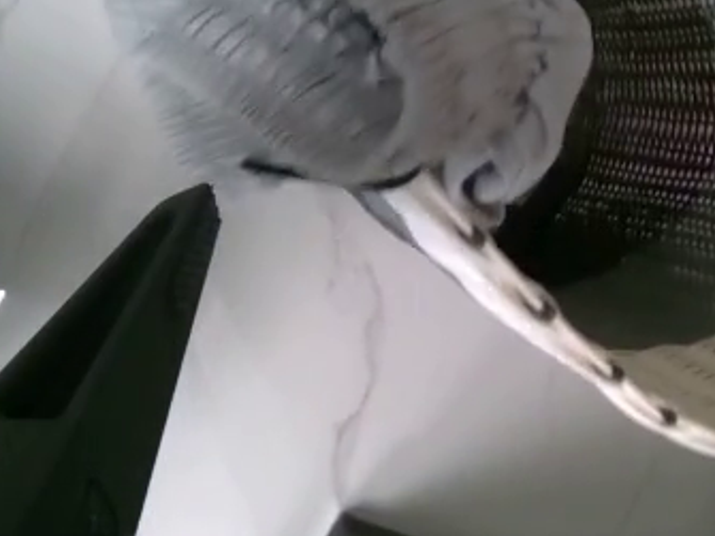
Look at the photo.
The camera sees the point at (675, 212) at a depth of 647 millimetres.
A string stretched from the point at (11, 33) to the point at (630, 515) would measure 915 millimetres.
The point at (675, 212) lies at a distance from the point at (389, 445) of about 392 millimetres.
